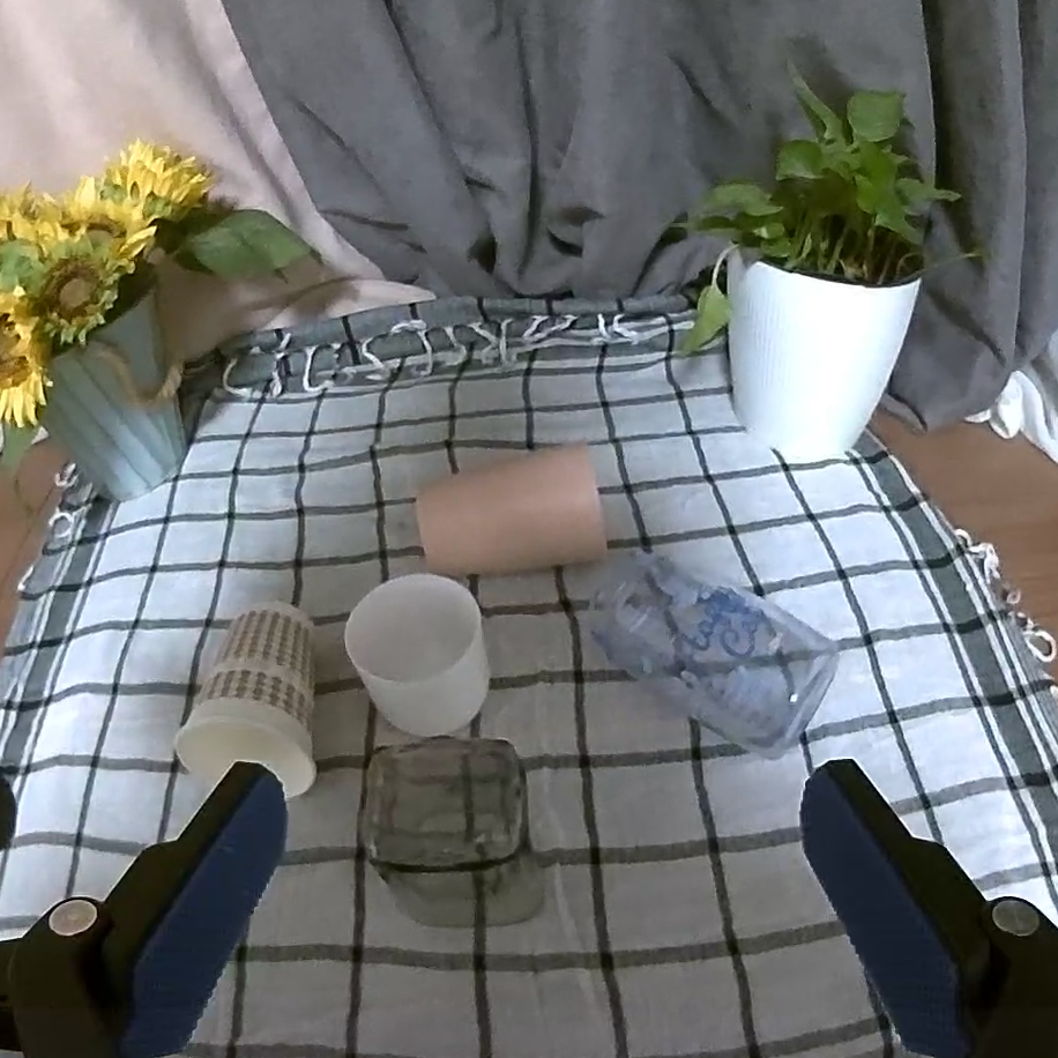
(1) In the wrist camera image, does the pink cup at pixel (512,512) need to be moved right or left to be at the sunflower pot at pixel (117,416)?
Solution: Left.
(2) to bring the checked paper cup at pixel (255,693) to the sunflower pot at pixel (117,416), closer to camera or farther from camera?
Solution: Farther.
(3) Which way does the white plant pot at pixel (816,358) have to go in the picture to reach the checked cloth at pixel (648,947)? Up or down?
Solution: Down.
(4) answer left or right: which way must the white plant pot at pixel (816,358) move to be horizontally centred in the image?
Solution: Left.
(5) Relative to the sunflower pot at pixel (117,416), is the checked cloth at pixel (648,947) farther from or closer to the camera?
Solution: Closer.
